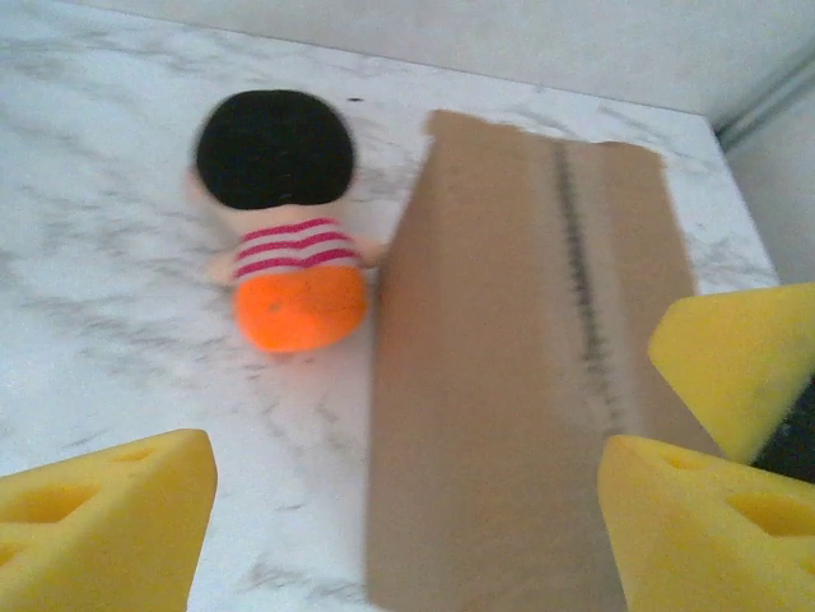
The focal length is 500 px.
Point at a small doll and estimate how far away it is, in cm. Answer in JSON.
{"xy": [273, 168], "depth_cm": 29.8}
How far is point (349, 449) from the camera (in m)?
0.330
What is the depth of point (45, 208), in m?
0.331
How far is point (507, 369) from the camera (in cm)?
20.3
